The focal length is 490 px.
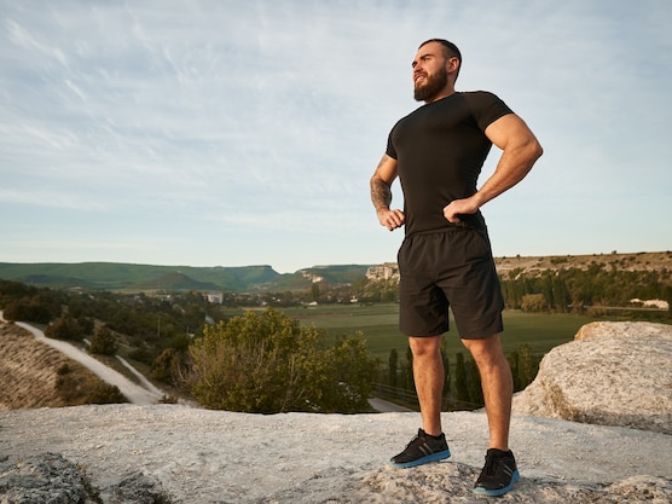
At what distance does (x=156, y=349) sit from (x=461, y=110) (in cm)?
5506

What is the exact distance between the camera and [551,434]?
7.06 m

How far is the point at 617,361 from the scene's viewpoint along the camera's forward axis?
32.1ft

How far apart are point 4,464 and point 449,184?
411 centimetres

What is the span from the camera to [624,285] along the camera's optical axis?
65847mm

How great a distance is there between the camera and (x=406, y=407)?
42.5m

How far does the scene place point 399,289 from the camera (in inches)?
142

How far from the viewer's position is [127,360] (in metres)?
42.7

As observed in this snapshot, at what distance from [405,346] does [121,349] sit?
118 feet

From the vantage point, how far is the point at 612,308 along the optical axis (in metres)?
65.3

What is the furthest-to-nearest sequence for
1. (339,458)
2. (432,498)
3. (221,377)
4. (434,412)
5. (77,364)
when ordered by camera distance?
(77,364)
(221,377)
(339,458)
(434,412)
(432,498)

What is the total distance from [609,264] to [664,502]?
87.8 meters

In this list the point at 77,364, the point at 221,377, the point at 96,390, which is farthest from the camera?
the point at 77,364

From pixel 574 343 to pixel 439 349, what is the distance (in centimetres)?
983

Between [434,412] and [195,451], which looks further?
[195,451]

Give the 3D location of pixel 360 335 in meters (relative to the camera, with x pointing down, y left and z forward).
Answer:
(6.25, -1.86, 36.61)

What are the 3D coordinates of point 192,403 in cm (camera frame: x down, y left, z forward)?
(1019, 966, 3290)

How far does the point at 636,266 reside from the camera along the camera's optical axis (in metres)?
73.5

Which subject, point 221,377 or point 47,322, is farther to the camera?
point 47,322

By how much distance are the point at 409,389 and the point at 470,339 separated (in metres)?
43.6

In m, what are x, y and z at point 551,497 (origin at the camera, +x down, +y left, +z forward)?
(1.53, -1.34, 3.05)

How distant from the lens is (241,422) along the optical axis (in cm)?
777
